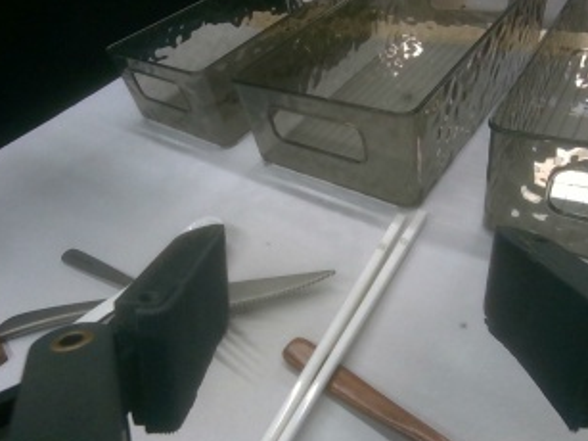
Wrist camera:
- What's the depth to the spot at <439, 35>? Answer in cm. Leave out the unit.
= 44.2
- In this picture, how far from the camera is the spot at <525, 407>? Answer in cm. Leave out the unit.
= 18.1
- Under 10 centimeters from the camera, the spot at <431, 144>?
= nope
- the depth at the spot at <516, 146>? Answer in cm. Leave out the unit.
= 20.2
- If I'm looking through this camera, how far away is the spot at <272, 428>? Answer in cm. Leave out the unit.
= 20.2
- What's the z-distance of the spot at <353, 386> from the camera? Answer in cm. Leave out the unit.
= 20.1
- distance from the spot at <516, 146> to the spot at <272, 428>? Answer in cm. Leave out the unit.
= 18.4
